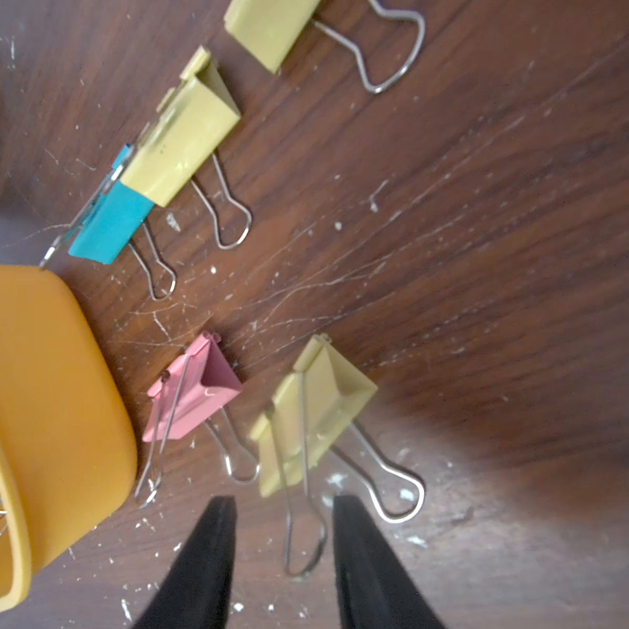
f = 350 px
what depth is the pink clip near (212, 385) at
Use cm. It's 14.2 cm away.
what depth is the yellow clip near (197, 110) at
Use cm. It's 12.4 cm away.
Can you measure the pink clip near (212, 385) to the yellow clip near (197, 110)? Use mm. Best guess: 95 mm.
